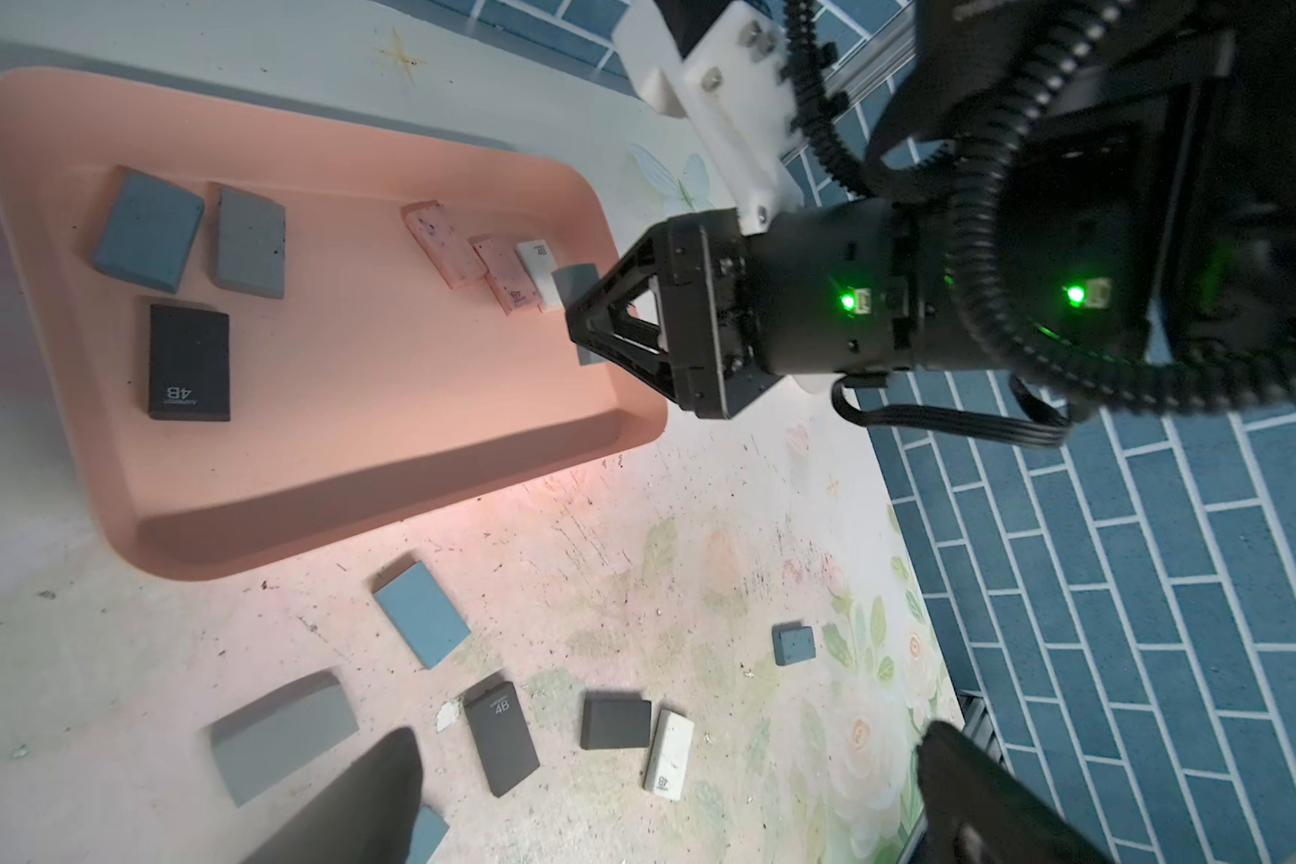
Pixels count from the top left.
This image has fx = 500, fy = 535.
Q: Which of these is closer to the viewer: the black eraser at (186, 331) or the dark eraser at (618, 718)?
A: It looks like the black eraser is nearer.
